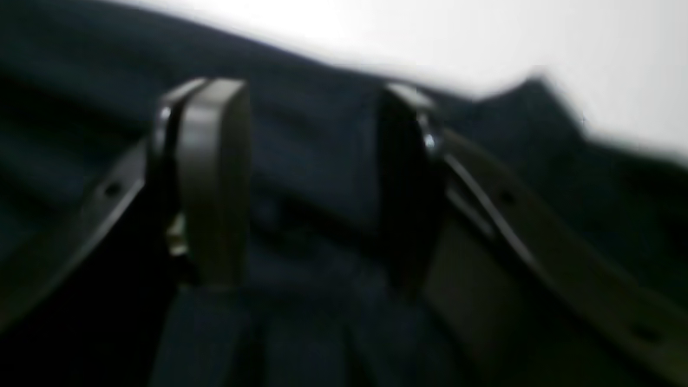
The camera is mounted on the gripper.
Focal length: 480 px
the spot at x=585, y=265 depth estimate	6.9 cm.
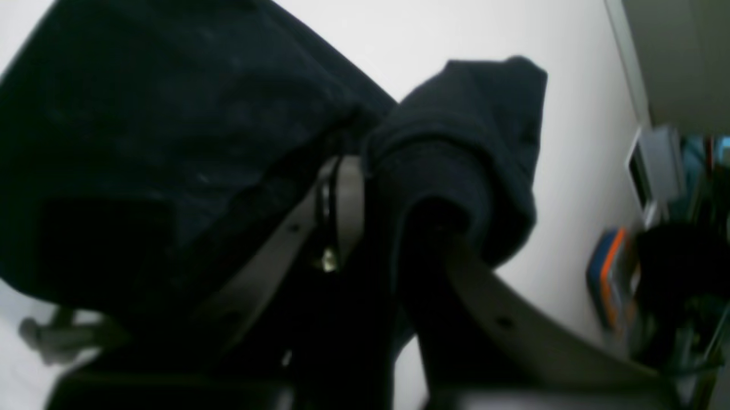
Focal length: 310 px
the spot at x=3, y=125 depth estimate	13.7 cm.
